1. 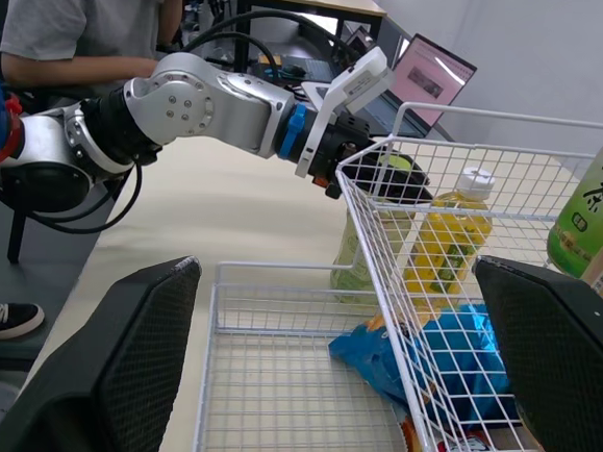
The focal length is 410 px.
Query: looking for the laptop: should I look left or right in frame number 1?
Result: right
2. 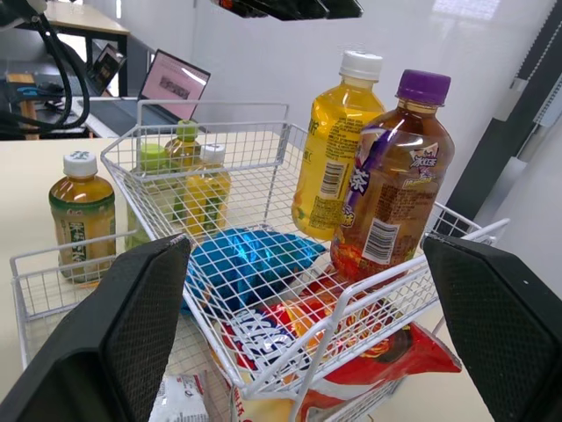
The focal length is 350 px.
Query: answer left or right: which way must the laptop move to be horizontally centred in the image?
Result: right
